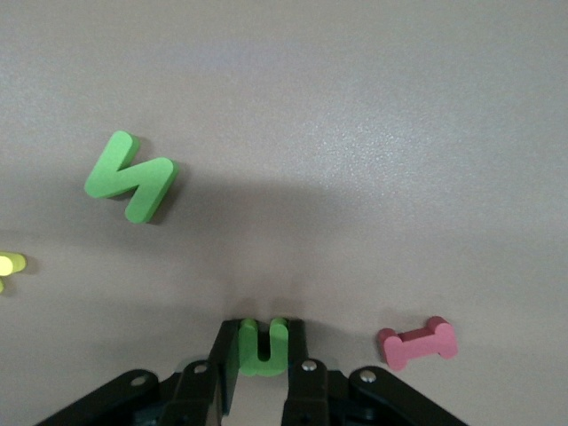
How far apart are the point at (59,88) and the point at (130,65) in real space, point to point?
~3.3 cm
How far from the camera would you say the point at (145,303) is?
~15.7 cm
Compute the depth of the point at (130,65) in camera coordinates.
~14.7 cm
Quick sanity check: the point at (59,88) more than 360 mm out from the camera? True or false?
false
